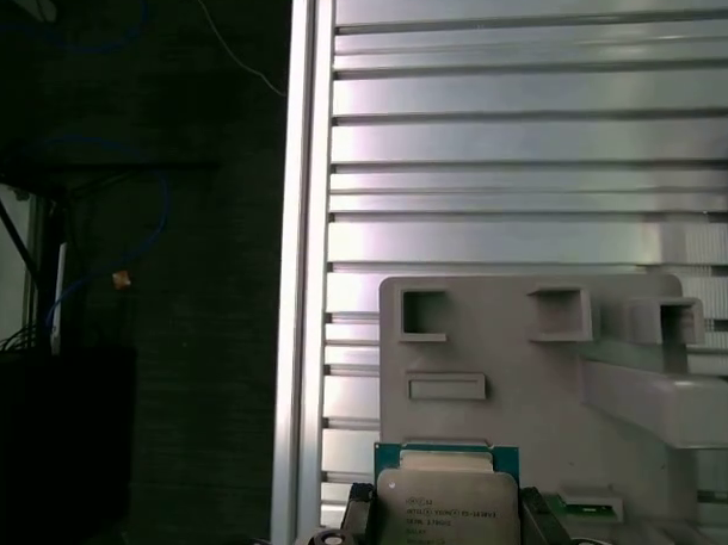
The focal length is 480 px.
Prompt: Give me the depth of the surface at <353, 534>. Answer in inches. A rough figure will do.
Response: 5 inches from the camera.

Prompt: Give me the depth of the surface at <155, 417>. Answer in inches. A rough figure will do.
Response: 51 inches from the camera.

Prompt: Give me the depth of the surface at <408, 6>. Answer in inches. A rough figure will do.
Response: 15 inches from the camera.

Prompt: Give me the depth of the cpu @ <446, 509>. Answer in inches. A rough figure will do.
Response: 6 inches from the camera.

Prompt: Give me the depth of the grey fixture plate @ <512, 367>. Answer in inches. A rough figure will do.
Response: 14 inches from the camera.

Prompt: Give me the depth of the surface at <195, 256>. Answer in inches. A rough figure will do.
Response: 53 inches from the camera.

